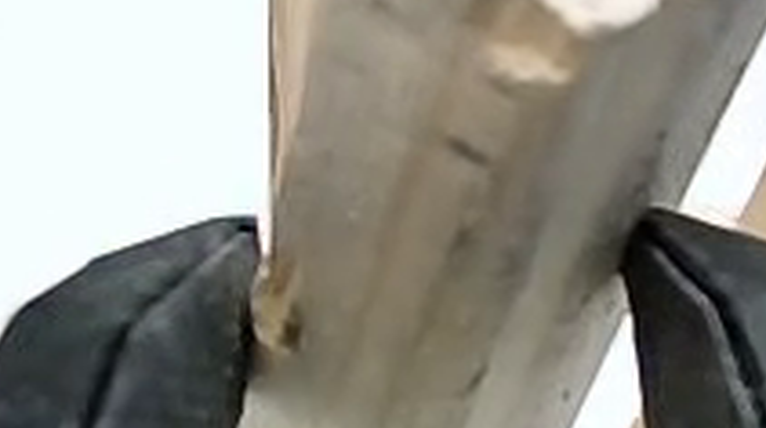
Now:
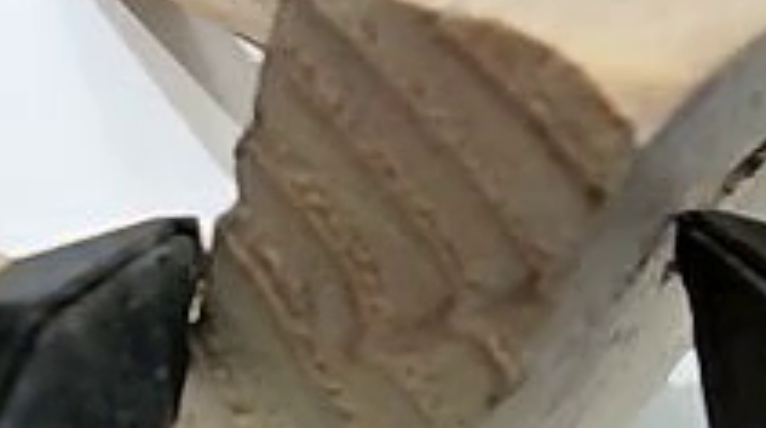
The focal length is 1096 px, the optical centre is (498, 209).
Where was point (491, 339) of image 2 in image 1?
moved
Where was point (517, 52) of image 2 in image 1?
moved
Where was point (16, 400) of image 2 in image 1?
on the gripper
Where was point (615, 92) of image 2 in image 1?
moved
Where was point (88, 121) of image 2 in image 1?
out of view
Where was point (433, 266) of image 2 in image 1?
moved
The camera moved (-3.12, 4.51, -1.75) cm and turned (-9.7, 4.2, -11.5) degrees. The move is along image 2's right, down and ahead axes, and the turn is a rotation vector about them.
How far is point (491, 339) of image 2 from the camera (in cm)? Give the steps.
Same point in image 1: it moved, so can't triangulate
Depth by eye ≈ 7.6 cm
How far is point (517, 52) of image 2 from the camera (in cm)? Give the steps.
Same point in image 1: it moved, so can't triangulate
Depth by eye ≈ 6.8 cm
